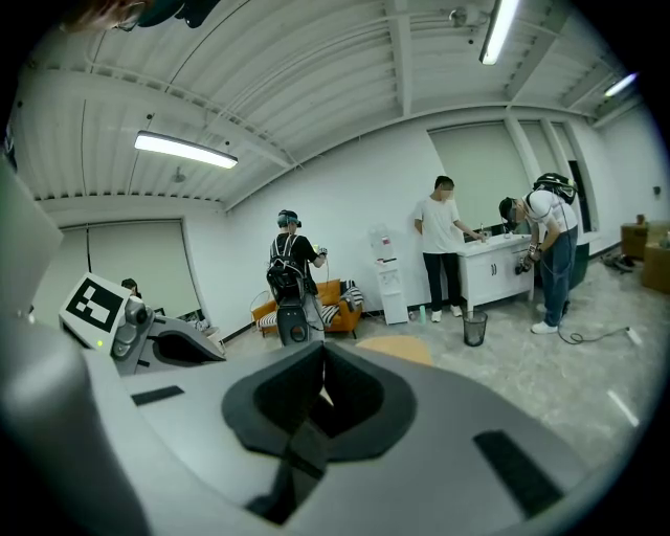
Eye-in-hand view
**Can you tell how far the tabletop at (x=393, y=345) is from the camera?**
86.8 cm

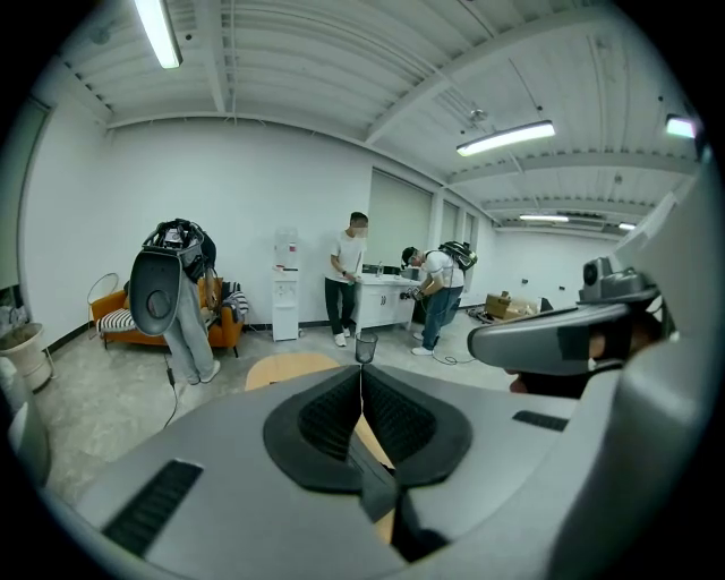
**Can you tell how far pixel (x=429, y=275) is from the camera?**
173.2 cm

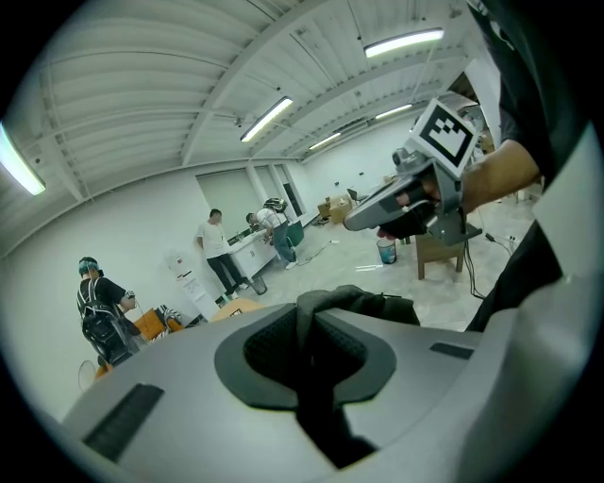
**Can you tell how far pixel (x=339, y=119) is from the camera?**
324.7 cm

